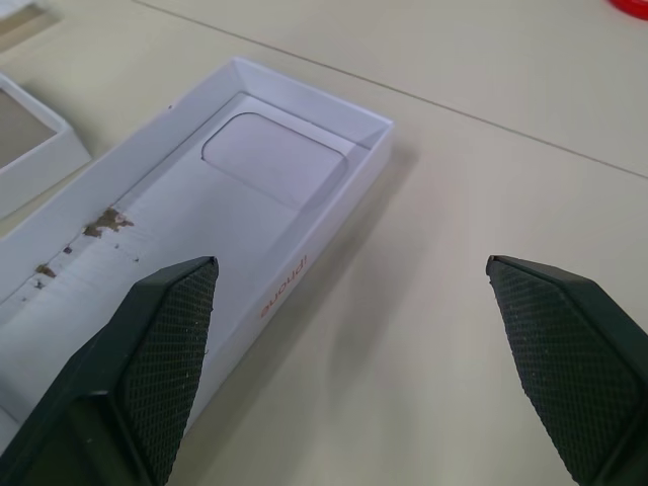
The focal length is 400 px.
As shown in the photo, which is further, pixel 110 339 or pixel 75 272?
pixel 75 272

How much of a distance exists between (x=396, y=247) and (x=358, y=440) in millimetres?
86

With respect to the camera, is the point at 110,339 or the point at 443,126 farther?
the point at 443,126

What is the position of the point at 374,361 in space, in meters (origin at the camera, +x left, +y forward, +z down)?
(-0.022, 0.161, 0.048)

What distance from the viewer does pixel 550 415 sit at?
7.6 cm

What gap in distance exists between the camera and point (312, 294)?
7.00 inches

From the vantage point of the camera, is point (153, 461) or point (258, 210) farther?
point (258, 210)

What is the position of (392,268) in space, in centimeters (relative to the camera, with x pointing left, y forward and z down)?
(-3.4, 18.4, 1.2)

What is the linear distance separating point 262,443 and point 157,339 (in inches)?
3.87

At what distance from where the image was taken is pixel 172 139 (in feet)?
0.75

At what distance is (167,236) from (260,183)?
0.181ft

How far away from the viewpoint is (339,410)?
0.497ft

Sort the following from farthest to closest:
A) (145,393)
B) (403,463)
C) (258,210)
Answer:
(258,210), (403,463), (145,393)

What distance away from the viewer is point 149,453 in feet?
0.20

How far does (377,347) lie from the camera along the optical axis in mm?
164

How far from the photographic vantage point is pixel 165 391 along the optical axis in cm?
6.8

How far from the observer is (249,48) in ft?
0.92

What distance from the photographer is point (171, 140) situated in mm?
228

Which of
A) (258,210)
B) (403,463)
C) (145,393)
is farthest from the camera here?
(258,210)

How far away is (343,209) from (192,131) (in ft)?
0.37

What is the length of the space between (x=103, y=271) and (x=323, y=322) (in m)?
0.11

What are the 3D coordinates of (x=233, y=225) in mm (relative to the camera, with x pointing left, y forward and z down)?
(43, 201, -9)

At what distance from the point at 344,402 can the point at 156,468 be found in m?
0.10
